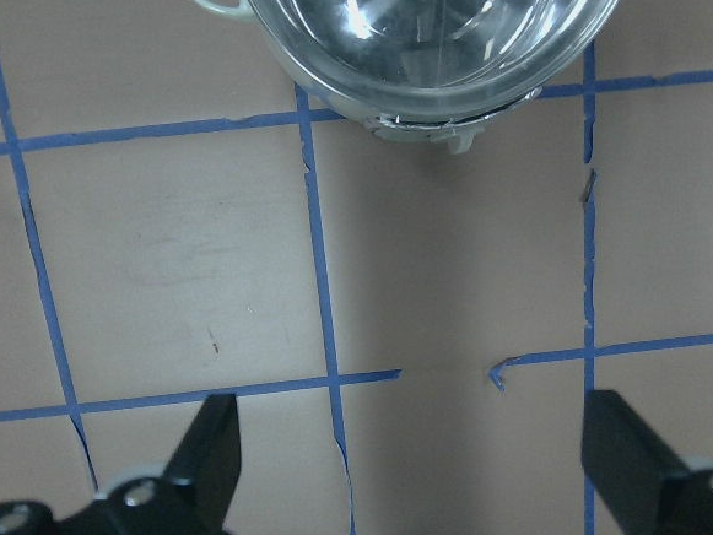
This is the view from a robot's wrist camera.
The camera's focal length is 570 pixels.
Q: need distance the surface at (104, 452) to the surface at (43, 141)
[inches]
A: about 11.2 inches
Q: Based on this photo, what's the distance between the surface at (430, 239) and the surface at (317, 162) (inches)?
A: about 4.7 inches
Q: what is distance between the surface at (458, 453) and the surface at (309, 253)
[inches]
A: about 9.5 inches
Q: Where along the depth axis is the surface at (104, 452), counting from the camera (inches)?
A: about 21.4 inches
Q: State how much farther from the camera the surface at (579, 522) is than the surface at (317, 162). [inches]
A: about 3.4 inches
Q: What's the z-distance of the surface at (309, 253) from the camera (inches)?
A: about 19.8 inches
Q: Report the depth value at the surface at (430, 239). [inches]
A: about 19.8 inches
